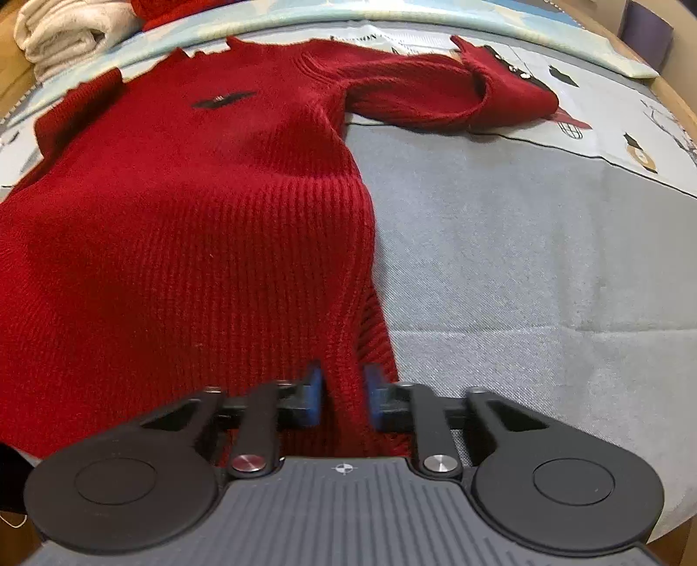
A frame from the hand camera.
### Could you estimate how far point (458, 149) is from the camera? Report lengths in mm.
258mm from the camera.

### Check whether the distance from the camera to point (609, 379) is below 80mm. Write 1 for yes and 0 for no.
0

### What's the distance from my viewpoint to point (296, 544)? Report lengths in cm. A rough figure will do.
Estimated at 4cm.

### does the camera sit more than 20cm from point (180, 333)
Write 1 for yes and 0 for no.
0

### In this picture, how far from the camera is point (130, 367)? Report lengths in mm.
Somewhere near 142mm.

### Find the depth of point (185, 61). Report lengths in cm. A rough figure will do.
That's 37cm.

